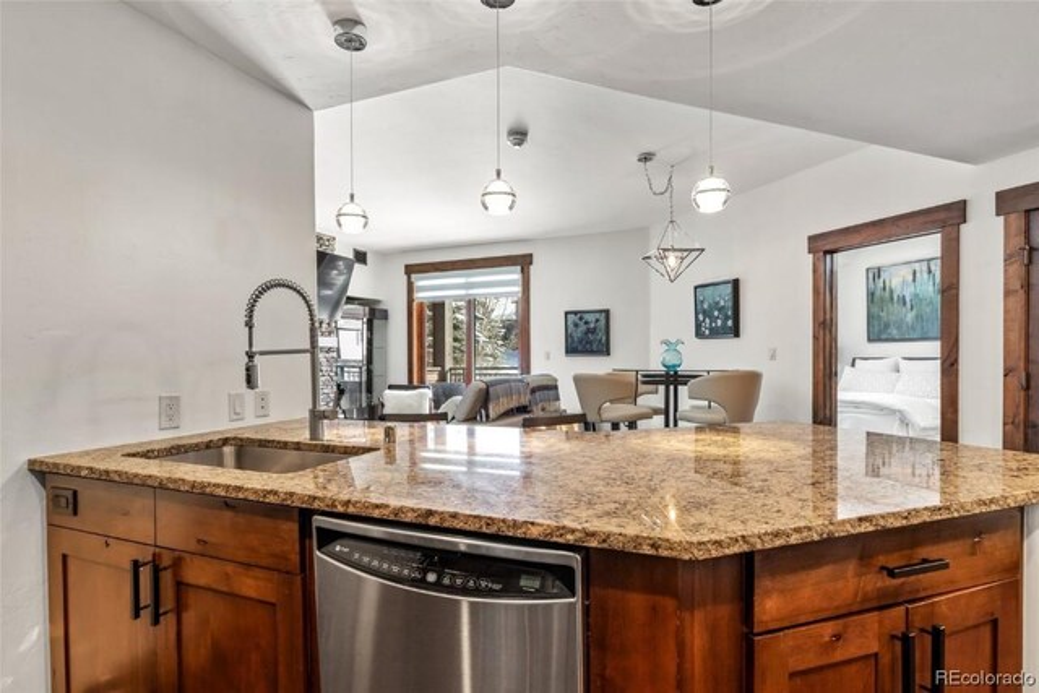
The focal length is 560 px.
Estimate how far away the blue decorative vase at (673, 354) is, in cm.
519.5
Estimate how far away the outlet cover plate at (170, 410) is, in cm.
195.0
